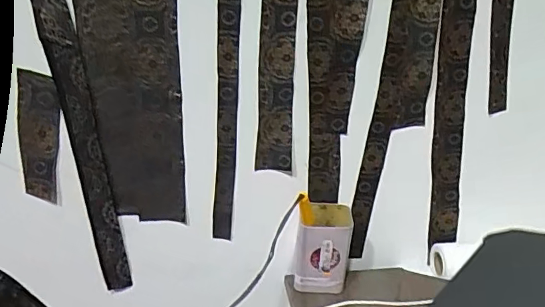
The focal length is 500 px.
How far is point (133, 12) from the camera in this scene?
0.57m

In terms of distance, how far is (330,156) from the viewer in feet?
2.27

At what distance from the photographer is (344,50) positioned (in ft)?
2.07

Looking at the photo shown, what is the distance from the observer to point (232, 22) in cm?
59.5

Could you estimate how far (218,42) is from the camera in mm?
602

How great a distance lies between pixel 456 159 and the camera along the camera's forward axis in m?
0.73

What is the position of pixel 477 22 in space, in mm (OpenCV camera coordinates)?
(256, -164, 626)

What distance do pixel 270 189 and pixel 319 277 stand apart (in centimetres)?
14.3

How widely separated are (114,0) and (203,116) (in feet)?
0.59

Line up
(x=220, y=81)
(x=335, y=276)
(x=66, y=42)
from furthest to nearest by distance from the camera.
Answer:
(x=335, y=276) > (x=220, y=81) > (x=66, y=42)

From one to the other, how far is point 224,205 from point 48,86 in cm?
27.3

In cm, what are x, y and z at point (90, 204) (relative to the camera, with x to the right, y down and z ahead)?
(-24.5, 6.9, 67.3)

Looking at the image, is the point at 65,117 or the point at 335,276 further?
the point at 335,276

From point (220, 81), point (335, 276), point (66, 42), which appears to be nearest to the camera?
point (66, 42)

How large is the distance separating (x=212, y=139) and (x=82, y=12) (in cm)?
22.6

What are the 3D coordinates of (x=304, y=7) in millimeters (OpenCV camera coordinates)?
(38, -174, 598)

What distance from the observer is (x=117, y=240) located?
0.70m

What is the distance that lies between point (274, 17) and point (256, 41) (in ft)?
0.12

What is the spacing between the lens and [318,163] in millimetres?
700

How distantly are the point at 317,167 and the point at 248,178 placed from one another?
0.323ft

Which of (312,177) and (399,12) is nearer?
(399,12)

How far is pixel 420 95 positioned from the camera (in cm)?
66.5

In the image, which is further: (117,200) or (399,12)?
(117,200)
